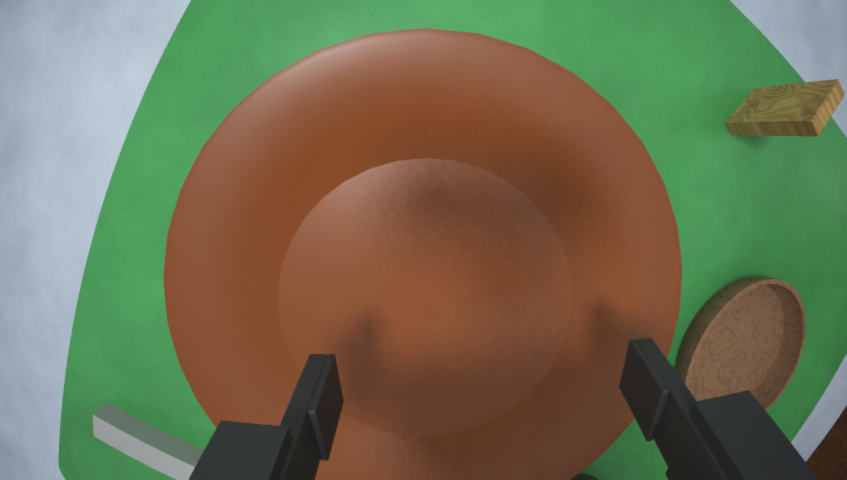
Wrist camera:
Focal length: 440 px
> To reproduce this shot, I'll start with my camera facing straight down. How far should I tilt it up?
approximately 11 deg
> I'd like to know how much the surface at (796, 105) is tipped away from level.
approximately 90 deg
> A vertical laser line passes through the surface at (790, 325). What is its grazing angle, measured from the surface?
approximately 15 deg
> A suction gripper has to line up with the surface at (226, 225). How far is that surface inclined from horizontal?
approximately 16 deg
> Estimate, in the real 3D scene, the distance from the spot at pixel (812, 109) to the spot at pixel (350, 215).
approximately 174 millimeters
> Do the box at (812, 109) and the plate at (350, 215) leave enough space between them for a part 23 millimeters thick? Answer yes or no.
yes
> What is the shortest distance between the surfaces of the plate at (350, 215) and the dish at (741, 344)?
approximately 15 millimeters
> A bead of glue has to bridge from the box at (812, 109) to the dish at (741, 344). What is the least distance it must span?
approximately 63 millimeters
